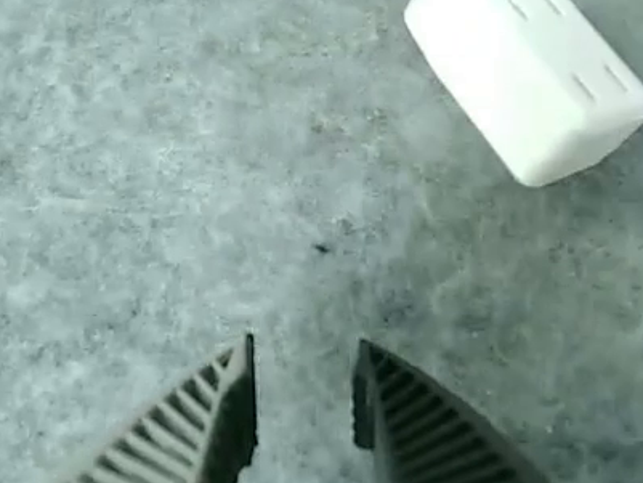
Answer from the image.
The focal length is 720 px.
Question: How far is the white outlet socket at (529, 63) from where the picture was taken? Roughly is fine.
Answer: Around 14 cm.

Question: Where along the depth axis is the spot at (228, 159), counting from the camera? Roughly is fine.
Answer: Around 17 cm.

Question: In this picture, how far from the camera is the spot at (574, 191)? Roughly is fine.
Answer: Around 16 cm.

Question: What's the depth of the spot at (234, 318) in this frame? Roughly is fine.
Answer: Around 17 cm.

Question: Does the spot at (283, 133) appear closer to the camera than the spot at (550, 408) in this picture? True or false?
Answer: False.

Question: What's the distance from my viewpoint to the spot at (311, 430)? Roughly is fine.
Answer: Around 16 cm.

